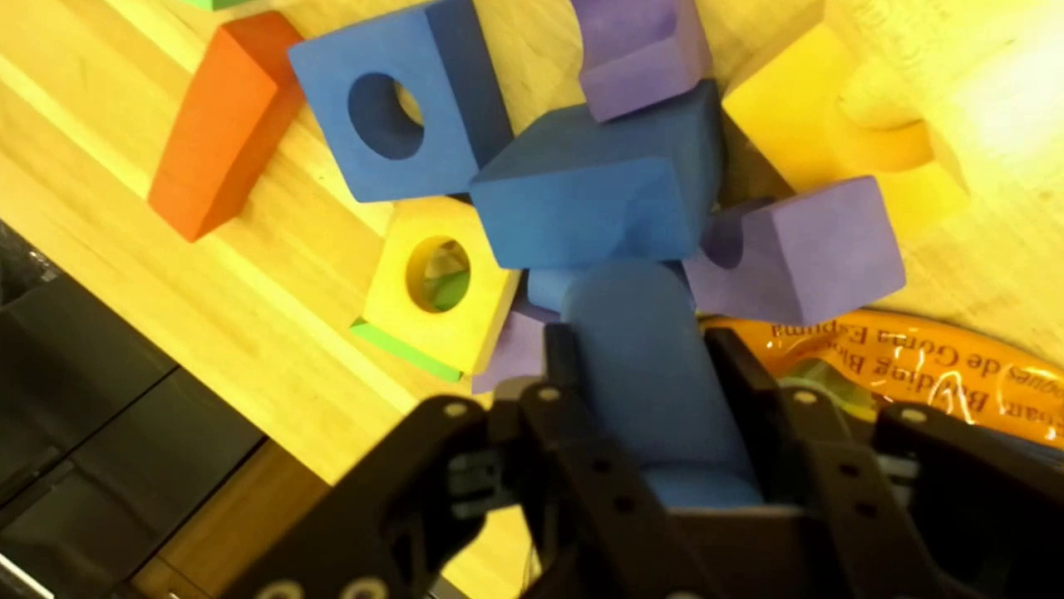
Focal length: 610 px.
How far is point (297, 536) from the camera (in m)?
0.086
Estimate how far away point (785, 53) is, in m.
0.190
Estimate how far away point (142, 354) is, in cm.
209.6
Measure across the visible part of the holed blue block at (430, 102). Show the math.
Actual size ≈ 8.3 cm
Edges: (323, 135), (496, 82)
Apparent size = √((496 - 323)² + (135 - 82)²) = 181 px
